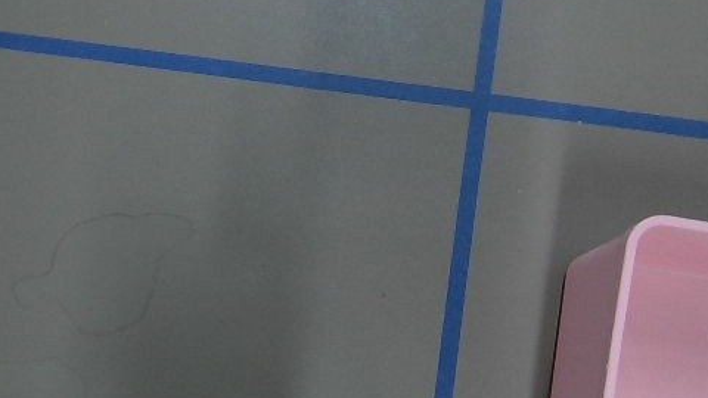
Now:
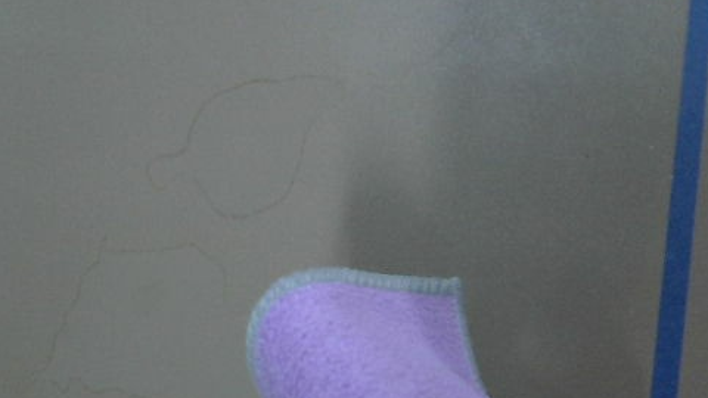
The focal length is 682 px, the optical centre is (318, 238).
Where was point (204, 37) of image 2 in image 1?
[67, 170]
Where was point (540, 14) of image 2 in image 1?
[351, 177]
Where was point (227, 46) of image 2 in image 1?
[89, 180]
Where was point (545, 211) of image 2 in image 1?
[350, 338]
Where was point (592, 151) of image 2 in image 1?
[387, 291]
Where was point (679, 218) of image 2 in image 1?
[447, 347]
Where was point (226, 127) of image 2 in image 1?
[87, 254]
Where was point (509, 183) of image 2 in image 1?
[324, 314]
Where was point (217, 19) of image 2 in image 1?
[79, 155]
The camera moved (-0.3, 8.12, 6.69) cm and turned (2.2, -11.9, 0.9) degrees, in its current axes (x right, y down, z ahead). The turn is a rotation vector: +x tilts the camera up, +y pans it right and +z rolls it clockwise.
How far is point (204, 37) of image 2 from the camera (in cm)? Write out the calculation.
Same point in image 1: (67, 170)
Lens distortion: small
Without the rotation = (67, 170) rotated by (-2.2, 11.9, -0.9) degrees = (218, 202)
Shift in y = 202 - 37 = 165 px
Pixels from centre = 202 - 238 = -36 px
Depth = (focal length · move down - pixels from centre · move ahead) / shift = (682 · 8.12 - (-36) · 6.69) / 165 = (5537.84 - (-240.84)) / 165 = 5778.68 / 165 = 35.0 cm
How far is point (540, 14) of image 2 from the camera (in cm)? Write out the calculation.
Same point in image 1: (351, 177)
Lens distortion: small
Without the rotation = (351, 177) rotated by (-2.2, 11.9, -0.9) degrees = (495, 200)
Shift in y = 200 - 14 = 186 px
Pixels from centre = 200 - 238 = -38 px
Depth = (focal length · move down - pixels from centre · move ahead) / shift = (682 · 8.12 - (-38) · 6.69) / 186 = (5537.84 - (-254.22)) / 186 = 5792.06 / 186 = 31.1 cm
